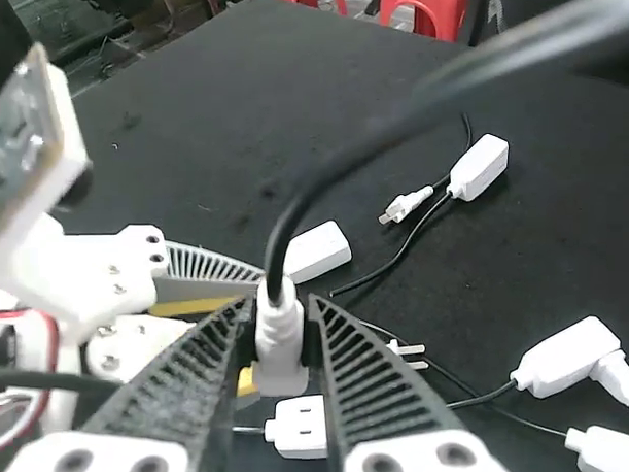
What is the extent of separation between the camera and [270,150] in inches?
16.93

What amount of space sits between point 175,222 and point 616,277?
1.070 ft

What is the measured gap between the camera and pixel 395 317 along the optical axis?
0.308 m

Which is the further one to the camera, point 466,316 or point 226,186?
point 226,186

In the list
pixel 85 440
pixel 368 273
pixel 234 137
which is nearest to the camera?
pixel 85 440

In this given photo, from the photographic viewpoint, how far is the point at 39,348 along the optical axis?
0.142 metres

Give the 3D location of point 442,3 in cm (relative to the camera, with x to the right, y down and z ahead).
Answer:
(30.4, -55.4, 111.5)

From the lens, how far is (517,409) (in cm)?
26.3

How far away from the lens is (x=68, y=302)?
0.149 meters

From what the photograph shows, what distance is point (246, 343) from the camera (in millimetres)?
118

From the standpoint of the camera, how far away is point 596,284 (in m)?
0.295

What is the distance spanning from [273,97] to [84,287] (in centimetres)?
35.7

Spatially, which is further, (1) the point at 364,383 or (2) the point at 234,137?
(2) the point at 234,137

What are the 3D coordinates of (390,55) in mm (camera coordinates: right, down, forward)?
(78, -185, 477)

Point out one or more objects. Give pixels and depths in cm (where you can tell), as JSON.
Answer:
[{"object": "white plug", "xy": [280, 345], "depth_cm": 11.9}, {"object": "thick black cord", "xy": [475, 62]}]

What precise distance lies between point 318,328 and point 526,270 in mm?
240

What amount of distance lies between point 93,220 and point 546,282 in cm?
37.1

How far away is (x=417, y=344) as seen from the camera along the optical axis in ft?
0.967
